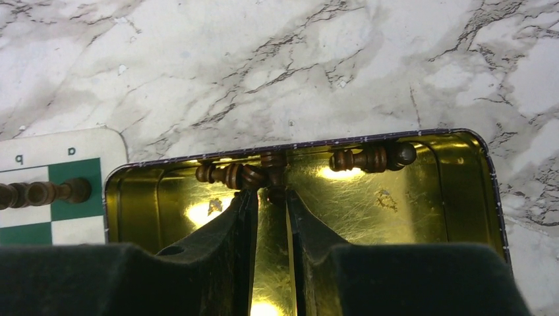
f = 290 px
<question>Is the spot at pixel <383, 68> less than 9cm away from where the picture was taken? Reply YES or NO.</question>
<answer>NO.</answer>
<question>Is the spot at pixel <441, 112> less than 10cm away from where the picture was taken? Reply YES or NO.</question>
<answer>NO.</answer>
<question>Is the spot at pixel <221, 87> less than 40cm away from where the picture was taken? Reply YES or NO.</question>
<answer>YES.</answer>
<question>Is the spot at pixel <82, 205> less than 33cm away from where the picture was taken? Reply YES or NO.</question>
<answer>YES.</answer>
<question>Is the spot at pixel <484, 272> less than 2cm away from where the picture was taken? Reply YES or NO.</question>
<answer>NO.</answer>
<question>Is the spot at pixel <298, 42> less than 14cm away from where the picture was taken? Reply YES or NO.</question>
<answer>NO.</answer>
